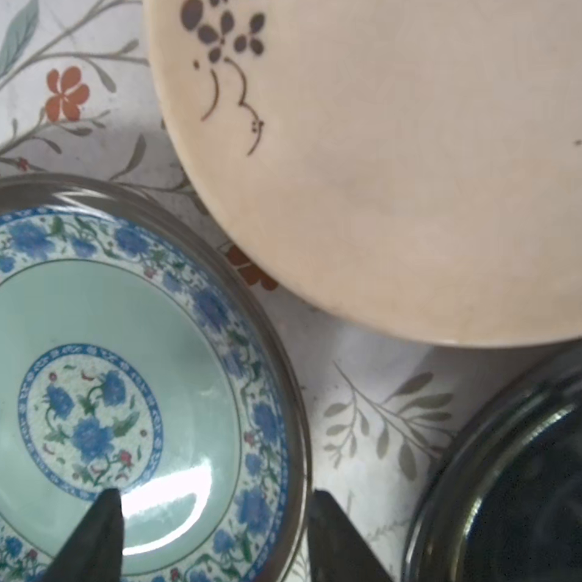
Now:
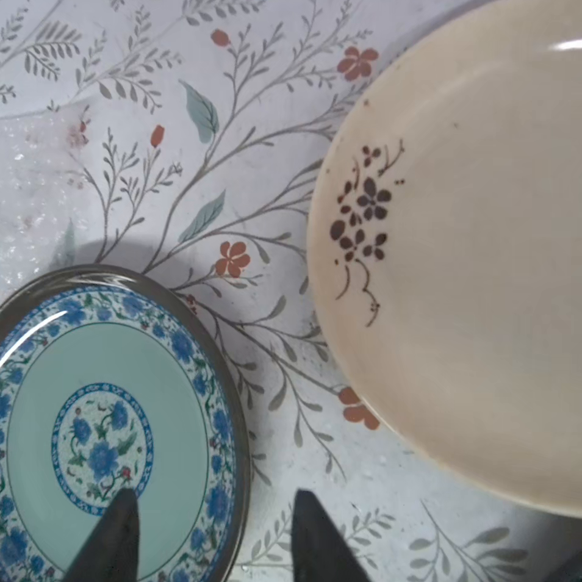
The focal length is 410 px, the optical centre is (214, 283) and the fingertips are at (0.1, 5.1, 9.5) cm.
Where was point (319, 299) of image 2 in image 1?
[174, 122]
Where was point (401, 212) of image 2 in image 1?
out of view
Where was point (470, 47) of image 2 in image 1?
out of view
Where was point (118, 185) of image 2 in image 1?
out of view
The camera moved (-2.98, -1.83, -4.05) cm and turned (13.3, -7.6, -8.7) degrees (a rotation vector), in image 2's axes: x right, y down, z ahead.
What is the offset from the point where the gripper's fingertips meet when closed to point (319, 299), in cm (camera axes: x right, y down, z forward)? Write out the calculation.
Match in image 1: (174, 122)
Lens distortion: small, but non-square pixels can throw off triangulation
Depth ≈ 15.0 cm
Right of the camera = (x − centre x) × depth ÷ focal length = (319 − 214) × 15.0 ÷ 410 = 3.8 cm
Down from the camera = (y − centre y) × depth ÷ focal length = (299 − 283) × 15.0 ÷ 410 = 0.6 cm
Offset = (right, down, depth) − fingertips = (3.8, 0.6, 15.0) − (0.1, 5.1, 9.5) = (3.7, -4.5, 5.5) cm
Would the fingertips close on that exact spot? no
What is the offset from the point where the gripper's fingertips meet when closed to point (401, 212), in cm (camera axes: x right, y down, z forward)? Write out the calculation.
Match in image 1: out of view, so can't triangulate
Depth ≈ 15.5 cm
Right of the camera ≈ 7.1 cm
Down from the camera ≈ -2.5 cm
Offset = (right, down, depth) − fingertips = (7.1, -2.5, 15.5) − (0.1, 5.1, 9.5) = (7.0, -7.6, 6.0) cm
Would the fingertips close on that exact spot? no
